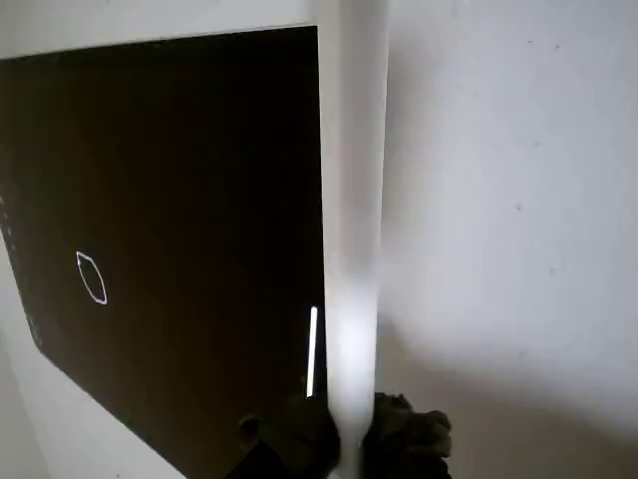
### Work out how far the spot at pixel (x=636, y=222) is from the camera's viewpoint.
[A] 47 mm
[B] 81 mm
[B]

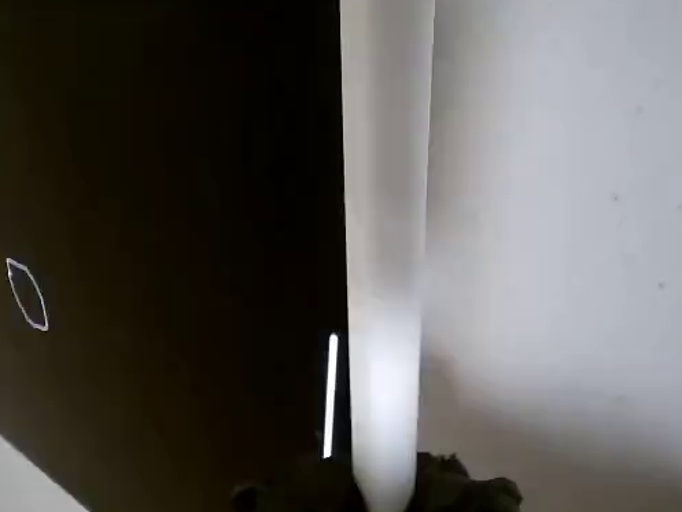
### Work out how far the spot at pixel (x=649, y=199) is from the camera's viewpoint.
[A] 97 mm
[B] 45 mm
[A]

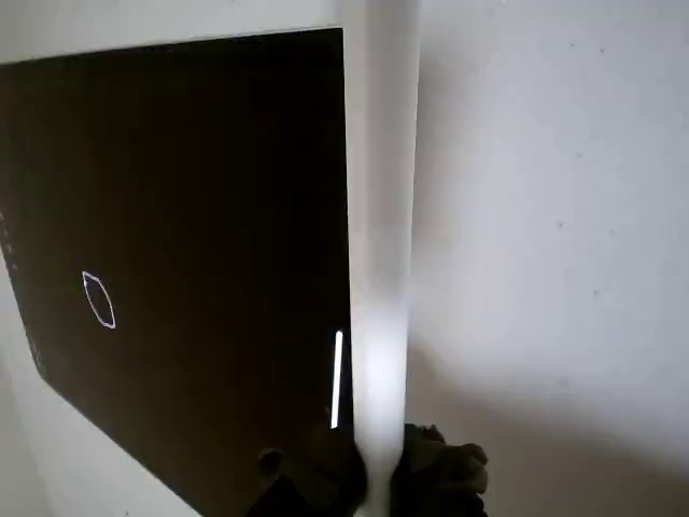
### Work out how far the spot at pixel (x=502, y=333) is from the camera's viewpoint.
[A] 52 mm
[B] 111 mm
[B]

